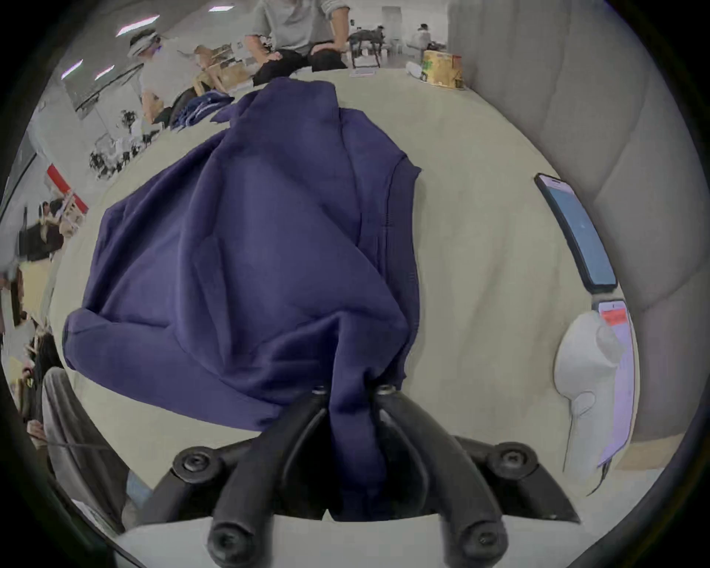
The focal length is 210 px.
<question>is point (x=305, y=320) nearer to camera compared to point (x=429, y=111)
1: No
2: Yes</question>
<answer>2</answer>
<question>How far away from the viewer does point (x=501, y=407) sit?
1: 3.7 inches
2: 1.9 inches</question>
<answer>1</answer>
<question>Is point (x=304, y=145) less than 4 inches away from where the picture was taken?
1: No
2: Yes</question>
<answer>1</answer>
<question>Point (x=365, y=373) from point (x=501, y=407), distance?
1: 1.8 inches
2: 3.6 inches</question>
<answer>2</answer>
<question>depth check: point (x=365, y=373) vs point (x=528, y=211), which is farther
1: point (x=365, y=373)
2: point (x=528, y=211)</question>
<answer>2</answer>
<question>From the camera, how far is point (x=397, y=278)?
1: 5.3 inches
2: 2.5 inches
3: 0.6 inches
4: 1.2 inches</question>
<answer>1</answer>
